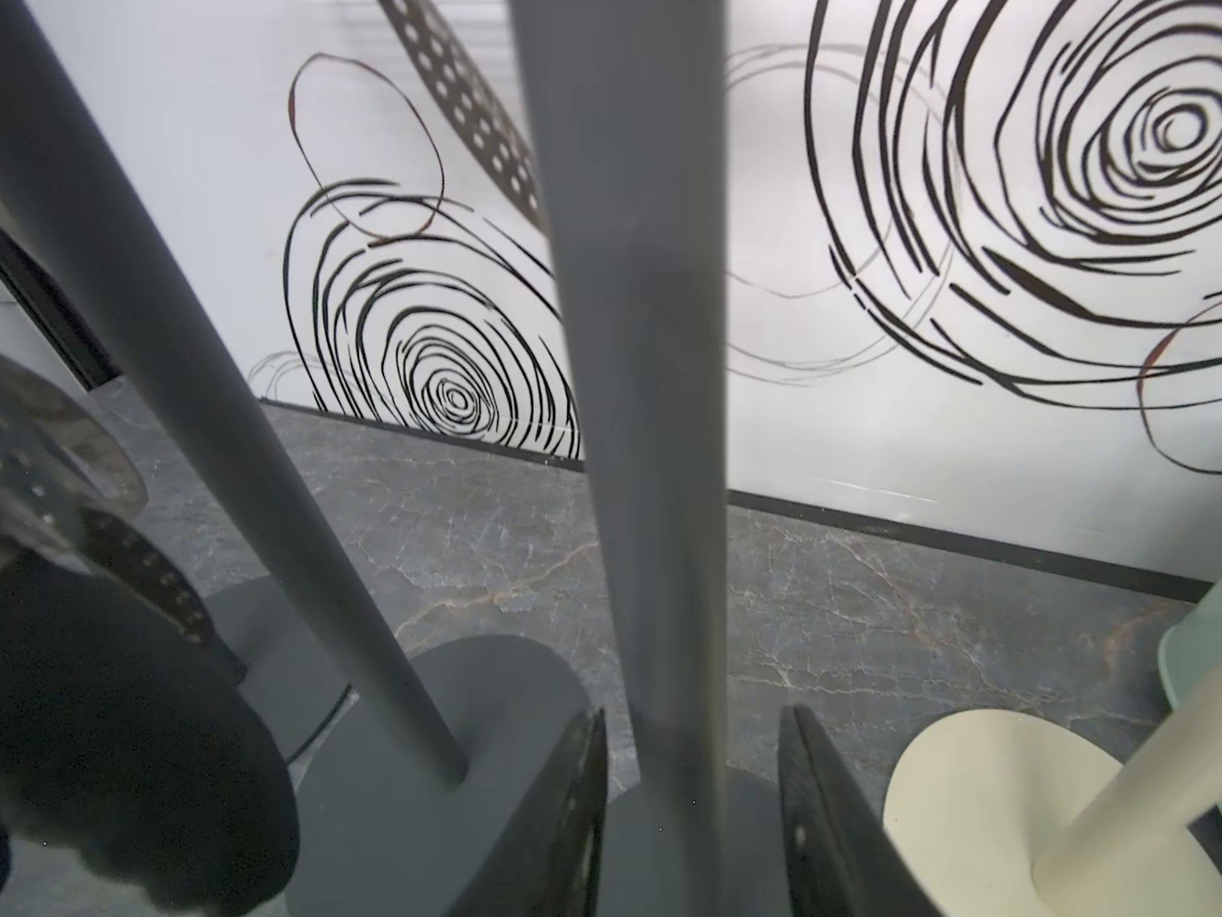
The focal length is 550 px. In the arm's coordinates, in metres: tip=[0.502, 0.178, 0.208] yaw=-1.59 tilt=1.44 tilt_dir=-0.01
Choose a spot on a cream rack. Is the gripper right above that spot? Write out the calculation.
Cream rack: at (987, 775)
Spot straight below the gripper: below the picture
Error right in the picture: about 0.131 m
Error up in the picture: about 0.082 m
Picture right, in the arm's axes = (cos(yaw), sin(yaw)) = (cos(-1.59), sin(-1.59)) = (-0.019, -1.000)
Picture up, in the arm's axes = (-sin(yaw), cos(yaw)) = (1.000, -0.019)
Move = error right * picture right + error up * picture up = 0.131 * (-0.019, -1.000) + 0.082 * (1.000, -0.019) = (0.080, -0.133) m
New position = tip + move = (0.502, 0.178) + (0.080, -0.133) = (0.582, 0.045) m
Distance to move = sqrt(0.080^2 + (-0.133)^2) = 0.155 m
Lined up (within 0.02 m)? 0.155 >= 0.02, so no
